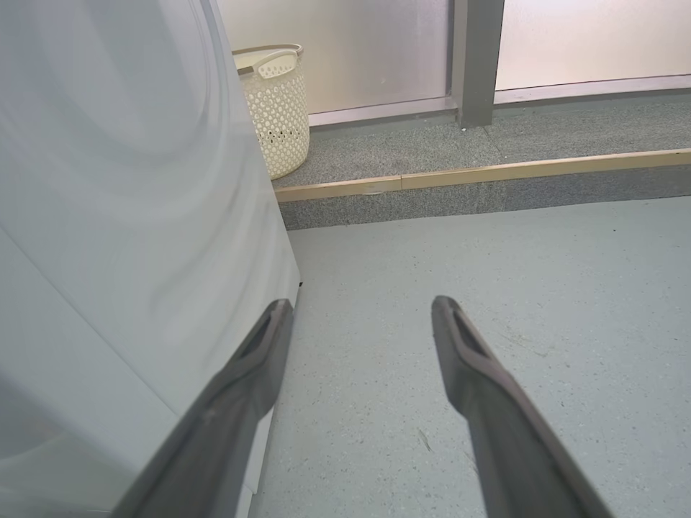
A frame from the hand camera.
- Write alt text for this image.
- Gripper fingers over a grey floor, with a cream basket on a ledge behind a white panel.
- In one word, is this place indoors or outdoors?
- Indoors
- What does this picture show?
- A gripper's two dark grey fingers point across a pale grey floor beside a glossy white panel, with a cream perforated basket on a raised grey ledge in front of frosted panes.
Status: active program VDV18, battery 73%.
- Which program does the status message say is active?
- The active program is VDV18.
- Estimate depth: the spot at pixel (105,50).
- Close to 25.7 cm.
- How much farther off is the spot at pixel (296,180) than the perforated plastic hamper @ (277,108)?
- Approximately 12.5 cm.
